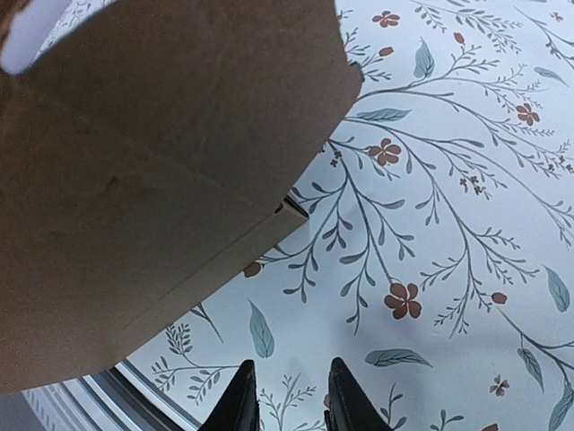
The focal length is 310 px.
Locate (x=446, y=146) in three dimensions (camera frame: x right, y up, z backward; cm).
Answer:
(8.0, 3.4, -13.9)

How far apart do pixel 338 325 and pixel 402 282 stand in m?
0.04

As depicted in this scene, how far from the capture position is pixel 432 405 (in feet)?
0.38

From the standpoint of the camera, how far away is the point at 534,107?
126 millimetres

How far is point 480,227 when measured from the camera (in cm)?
12.7

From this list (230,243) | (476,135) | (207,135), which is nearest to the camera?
(207,135)

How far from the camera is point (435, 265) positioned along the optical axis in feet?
0.43

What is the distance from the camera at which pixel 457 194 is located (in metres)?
0.13

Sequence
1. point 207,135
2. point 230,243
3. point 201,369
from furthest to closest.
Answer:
point 201,369
point 230,243
point 207,135

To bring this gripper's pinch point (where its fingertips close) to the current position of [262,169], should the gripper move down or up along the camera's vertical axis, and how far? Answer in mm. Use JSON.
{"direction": "up", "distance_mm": 64}

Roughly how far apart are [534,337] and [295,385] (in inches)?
4.85

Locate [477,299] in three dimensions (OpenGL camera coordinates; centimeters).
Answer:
(8.9, -4.0, -12.1)

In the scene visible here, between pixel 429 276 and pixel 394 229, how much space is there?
0.03 m

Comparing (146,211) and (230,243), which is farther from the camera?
(230,243)

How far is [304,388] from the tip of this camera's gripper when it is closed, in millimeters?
57

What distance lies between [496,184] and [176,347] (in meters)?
0.20

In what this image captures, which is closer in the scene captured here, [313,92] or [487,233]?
[313,92]

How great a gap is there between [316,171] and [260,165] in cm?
8.5

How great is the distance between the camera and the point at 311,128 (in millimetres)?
79

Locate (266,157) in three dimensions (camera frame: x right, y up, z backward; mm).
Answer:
(-5, 14, -75)

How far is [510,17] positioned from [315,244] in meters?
0.20

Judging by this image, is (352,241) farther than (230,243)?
Yes

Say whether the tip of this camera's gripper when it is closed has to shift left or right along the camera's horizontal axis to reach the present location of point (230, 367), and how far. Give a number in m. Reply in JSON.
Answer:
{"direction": "left", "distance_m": 0.032}

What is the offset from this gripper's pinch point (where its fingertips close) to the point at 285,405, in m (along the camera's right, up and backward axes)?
(-0.003, -0.047, -0.045)

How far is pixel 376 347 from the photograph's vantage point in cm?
13.1

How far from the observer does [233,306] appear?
157 mm

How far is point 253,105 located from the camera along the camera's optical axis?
0.06 metres
